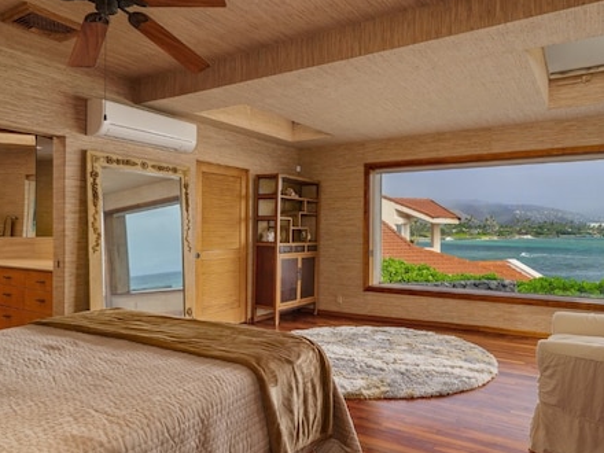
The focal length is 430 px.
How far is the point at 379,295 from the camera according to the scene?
5725mm

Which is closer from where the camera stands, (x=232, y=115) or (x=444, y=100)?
(x=444, y=100)

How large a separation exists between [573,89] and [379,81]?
2.06m

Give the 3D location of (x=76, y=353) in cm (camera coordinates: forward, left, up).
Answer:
(195, 99, -56)

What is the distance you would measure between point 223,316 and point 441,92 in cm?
350

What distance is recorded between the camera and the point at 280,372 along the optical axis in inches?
71.9

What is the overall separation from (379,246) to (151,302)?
3.12 m

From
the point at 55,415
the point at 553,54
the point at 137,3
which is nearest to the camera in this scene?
the point at 55,415

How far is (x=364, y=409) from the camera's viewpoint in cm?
285

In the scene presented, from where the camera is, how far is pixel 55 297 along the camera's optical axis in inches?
146

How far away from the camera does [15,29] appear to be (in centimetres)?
306

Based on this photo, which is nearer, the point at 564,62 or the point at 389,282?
the point at 564,62

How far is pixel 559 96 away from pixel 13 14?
14.7 ft

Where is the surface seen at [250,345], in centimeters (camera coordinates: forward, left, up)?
(202, 24, -55)

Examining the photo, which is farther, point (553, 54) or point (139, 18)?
point (553, 54)

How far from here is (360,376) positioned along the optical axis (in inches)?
133

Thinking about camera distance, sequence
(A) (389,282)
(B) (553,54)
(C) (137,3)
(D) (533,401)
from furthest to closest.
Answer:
(A) (389,282)
(B) (553,54)
(D) (533,401)
(C) (137,3)

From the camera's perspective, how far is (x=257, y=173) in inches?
224

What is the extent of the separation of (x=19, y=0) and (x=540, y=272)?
557cm

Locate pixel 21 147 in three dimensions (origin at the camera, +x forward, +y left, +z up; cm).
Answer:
(538, 338, 95)

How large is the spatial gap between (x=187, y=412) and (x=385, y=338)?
3.44 m

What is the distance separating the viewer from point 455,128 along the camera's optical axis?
5.00 metres

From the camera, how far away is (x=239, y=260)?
5.50 metres
